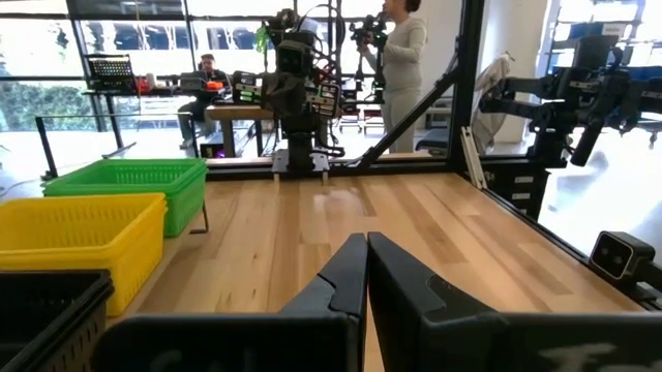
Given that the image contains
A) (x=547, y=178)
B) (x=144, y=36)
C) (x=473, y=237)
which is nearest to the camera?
(x=473, y=237)

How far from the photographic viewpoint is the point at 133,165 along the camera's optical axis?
18.44 inches

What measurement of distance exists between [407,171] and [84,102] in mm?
4011

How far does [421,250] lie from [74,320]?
0.387 meters

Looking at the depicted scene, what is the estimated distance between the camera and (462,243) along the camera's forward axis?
486mm

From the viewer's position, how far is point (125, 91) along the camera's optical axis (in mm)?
3381

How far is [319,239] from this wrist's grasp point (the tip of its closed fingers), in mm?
394

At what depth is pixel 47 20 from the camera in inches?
127.01

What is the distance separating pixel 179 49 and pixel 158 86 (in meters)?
0.441

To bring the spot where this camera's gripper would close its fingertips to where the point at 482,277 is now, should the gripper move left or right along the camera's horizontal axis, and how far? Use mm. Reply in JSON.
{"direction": "right", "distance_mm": 172}

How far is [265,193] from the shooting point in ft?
2.220

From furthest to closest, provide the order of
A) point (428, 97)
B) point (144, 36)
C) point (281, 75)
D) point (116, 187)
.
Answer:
1. point (144, 36)
2. point (428, 97)
3. point (281, 75)
4. point (116, 187)

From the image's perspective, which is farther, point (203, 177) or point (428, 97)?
point (428, 97)

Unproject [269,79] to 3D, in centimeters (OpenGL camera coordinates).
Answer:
(-10.7, 18.2, -55.2)

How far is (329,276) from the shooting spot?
74 mm

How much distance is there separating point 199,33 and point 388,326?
389.3cm

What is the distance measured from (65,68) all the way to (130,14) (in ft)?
2.943

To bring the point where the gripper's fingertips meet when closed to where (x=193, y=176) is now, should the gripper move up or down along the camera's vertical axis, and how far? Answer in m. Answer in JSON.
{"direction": "up", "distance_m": 0.036}

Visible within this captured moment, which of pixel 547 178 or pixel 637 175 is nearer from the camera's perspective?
pixel 547 178

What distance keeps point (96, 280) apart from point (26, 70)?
14.791 feet

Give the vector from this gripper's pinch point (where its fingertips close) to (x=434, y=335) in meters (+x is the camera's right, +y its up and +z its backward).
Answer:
(0.005, -0.004, 0.058)

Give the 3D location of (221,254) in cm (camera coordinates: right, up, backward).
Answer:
(-15.4, -9.0, -45.8)

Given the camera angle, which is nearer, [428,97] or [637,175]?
[428,97]

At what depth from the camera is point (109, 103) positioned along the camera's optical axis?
11.260ft

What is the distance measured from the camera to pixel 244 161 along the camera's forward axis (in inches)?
32.43

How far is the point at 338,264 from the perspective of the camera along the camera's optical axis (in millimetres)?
81

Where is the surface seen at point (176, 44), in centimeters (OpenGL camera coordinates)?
(-159.7, 146.3, -336.2)
